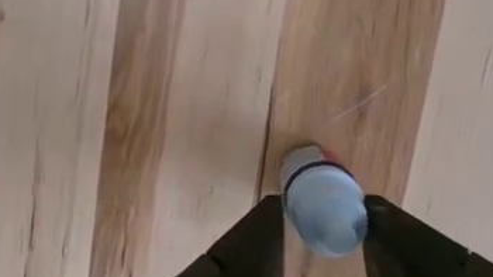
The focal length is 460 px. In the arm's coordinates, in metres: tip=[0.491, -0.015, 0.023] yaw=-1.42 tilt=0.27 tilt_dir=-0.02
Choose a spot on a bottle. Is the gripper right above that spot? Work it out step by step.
Bottle: pixel (324, 208)
Where the gripper would land: (325, 212)
Gap right in the image ≈ -0.002 m
Gap up in the image ≈ 0.005 m
Image right, in the arm's axes = (cos(yaw), sin(yaw)) = (cos(-1.42), sin(-1.42)) = (0.150, -0.989)
Image up, in the arm's axes = (-sin(yaw), cos(yaw)) = (0.989, 0.150)
Move = gap right × image right + gap up × image up = -0.002 × (0.150, -0.989) + 0.005 × (0.989, 0.150) = (0.005, 0.003) m
Target = tip + move = (0.491, -0.015) + (0.005, 0.003) = (0.496, -0.012) m
Distance to move = √(0.005² + 0.003²) = 0.006 m
Lined up (within 0.02 m)? 0.006 < 0.02, so yes
